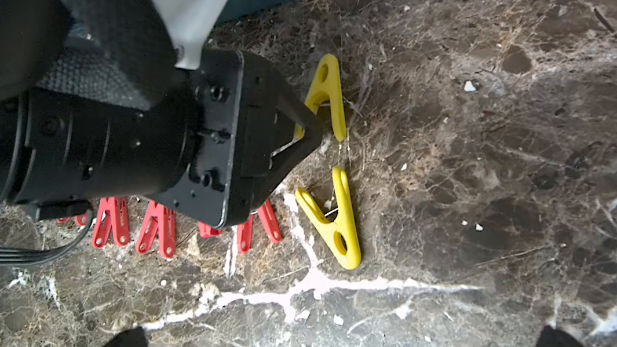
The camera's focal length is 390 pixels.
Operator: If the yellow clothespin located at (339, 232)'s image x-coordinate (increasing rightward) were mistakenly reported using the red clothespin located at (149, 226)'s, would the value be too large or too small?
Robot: too small
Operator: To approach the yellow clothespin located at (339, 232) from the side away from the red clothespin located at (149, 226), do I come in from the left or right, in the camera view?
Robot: right
